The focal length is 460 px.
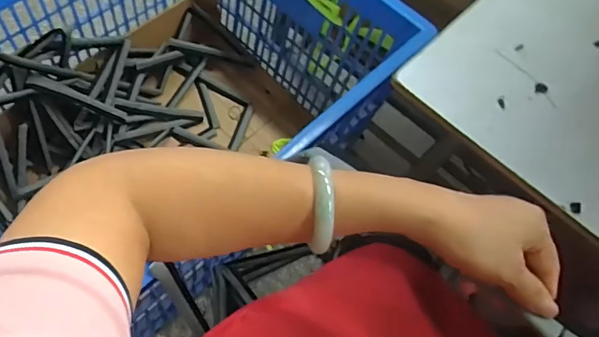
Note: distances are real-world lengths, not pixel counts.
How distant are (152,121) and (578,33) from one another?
2.997 ft

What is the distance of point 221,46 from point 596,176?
99.4cm

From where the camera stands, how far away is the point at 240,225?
314 mm

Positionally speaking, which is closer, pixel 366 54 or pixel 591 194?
pixel 591 194

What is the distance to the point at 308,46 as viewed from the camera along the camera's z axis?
1.102 m

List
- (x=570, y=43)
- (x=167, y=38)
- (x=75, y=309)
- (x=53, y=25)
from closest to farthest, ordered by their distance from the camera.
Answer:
(x=75, y=309) < (x=570, y=43) < (x=53, y=25) < (x=167, y=38)

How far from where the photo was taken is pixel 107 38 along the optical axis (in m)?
1.054

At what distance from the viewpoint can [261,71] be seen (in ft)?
4.312

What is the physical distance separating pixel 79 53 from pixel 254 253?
0.641m

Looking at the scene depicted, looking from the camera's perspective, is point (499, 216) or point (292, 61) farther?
point (292, 61)

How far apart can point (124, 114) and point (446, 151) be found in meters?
0.758

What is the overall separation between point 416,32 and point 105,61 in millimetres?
714

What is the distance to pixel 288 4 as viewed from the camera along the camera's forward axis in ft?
3.468

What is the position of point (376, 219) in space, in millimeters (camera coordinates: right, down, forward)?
(49, 34, 326)

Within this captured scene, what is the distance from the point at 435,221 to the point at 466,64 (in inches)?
11.63

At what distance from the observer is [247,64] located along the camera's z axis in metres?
1.308

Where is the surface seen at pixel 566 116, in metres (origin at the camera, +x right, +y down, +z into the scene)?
(0.276, -0.056, 0.547)

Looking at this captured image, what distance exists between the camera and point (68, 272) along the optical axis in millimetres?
211

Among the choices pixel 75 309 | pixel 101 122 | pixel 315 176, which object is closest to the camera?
pixel 75 309

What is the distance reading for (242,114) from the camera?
1245 millimetres

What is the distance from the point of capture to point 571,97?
56.2 centimetres

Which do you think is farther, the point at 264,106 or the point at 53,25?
the point at 264,106

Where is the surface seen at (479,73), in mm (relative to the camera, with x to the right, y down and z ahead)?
(197, -108, 562)
